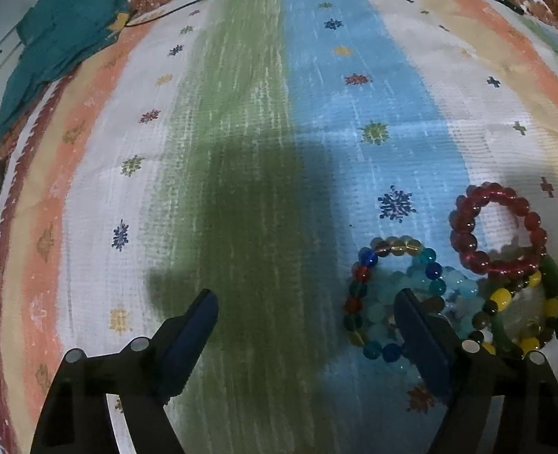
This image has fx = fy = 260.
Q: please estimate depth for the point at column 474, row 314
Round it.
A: 0.11 metres
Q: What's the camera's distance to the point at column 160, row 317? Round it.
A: 0.14 metres
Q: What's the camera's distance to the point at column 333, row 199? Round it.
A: 0.15 metres
